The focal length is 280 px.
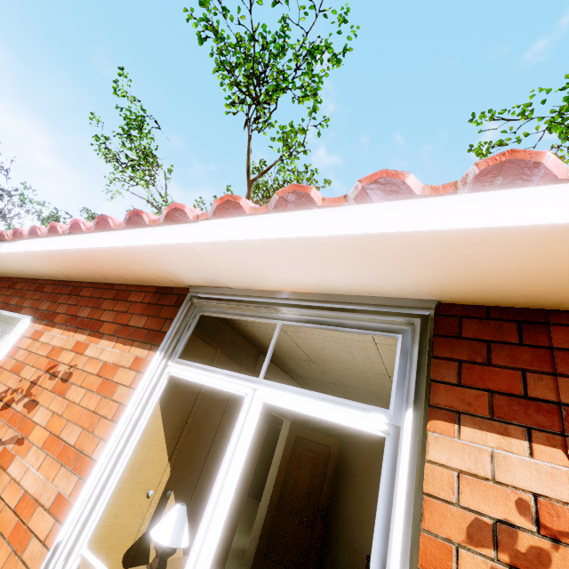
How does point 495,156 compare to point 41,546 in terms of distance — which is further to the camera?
point 41,546

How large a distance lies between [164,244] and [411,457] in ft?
6.48

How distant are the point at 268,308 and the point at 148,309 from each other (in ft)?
4.40

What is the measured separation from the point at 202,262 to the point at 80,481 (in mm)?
1732

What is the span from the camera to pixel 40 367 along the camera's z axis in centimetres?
295

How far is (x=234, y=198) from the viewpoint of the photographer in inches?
73.5

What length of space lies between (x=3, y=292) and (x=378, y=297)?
19.0 ft

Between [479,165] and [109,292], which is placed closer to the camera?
[479,165]

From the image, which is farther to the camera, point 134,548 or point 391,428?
point 134,548

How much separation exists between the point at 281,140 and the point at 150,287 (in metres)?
8.67

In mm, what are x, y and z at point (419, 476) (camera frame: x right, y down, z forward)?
(591, 844, 1248)

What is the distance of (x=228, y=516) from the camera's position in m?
3.23

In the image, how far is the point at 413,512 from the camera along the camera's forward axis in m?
1.20

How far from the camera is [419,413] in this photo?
139 cm

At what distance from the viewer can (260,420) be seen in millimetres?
3730

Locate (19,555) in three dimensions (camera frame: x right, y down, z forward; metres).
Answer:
(-1.72, 1.76, 1.85)

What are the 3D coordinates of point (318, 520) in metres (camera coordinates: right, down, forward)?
(0.54, 3.72, 4.49)

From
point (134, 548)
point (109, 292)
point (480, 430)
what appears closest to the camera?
point (480, 430)

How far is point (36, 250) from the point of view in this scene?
3139mm

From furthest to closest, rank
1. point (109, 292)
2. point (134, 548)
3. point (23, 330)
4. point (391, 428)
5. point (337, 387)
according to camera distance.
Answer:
point (337, 387) → point (23, 330) → point (109, 292) → point (134, 548) → point (391, 428)

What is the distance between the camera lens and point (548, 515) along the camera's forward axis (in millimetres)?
1057

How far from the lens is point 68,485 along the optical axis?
199 cm

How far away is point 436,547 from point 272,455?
941 cm
